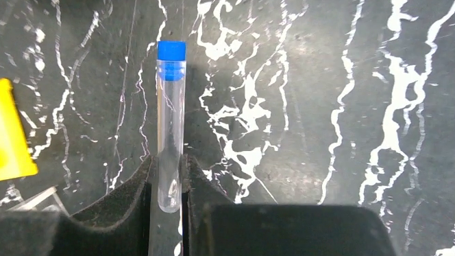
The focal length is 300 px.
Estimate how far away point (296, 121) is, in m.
0.213
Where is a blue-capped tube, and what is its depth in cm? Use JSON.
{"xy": [171, 49], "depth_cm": 12.7}
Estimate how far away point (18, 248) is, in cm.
3.1
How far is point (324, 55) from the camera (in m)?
0.203
